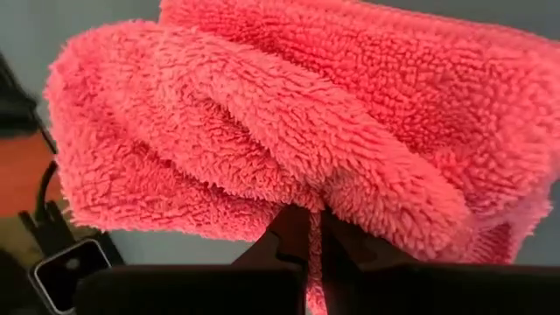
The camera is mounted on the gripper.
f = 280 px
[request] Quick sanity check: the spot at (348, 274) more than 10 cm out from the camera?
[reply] Nope
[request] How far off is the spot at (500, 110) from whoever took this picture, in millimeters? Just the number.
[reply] 76
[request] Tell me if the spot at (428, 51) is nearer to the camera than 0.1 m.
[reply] Yep
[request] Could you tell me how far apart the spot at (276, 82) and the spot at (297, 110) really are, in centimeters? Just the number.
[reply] 1.1
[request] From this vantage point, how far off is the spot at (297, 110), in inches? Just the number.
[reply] 3.2
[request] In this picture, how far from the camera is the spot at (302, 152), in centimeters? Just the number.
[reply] 8.1
